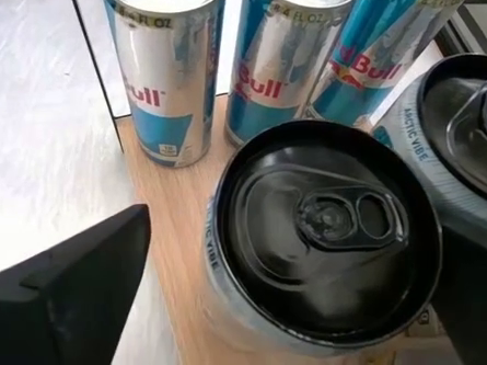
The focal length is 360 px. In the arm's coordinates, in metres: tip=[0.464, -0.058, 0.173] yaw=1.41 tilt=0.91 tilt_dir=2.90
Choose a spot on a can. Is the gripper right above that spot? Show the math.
Can: at (484, 129)
Spot straight below the gripper: (276, 228)
Offset right in the picture ≈ 0.058 m
Offset up in the picture ≈ 0.023 m
Picture right, in the arm's axes = (cos(yaw), sin(yaw)) = (cos(1.41), sin(1.41)) = (0.160, 0.987)
Picture up, in the arm's axes = (-sin(yaw), cos(yaw)) = (-0.987, 0.160)
Move = offset right × picture right + offset up × picture up = 0.058 × (0.160, 0.987) + 0.023 × (-0.987, 0.160) = (-0.013, 0.061) m
Goal = tip + move = (0.464, -0.058) + (-0.013, 0.061) = (0.451, 0.003) m
Distance to move = √((-0.013)² + 0.061²) = 0.062 m
Lined up (within 0.02 m)? 0.062 ≥ 0.02, so no
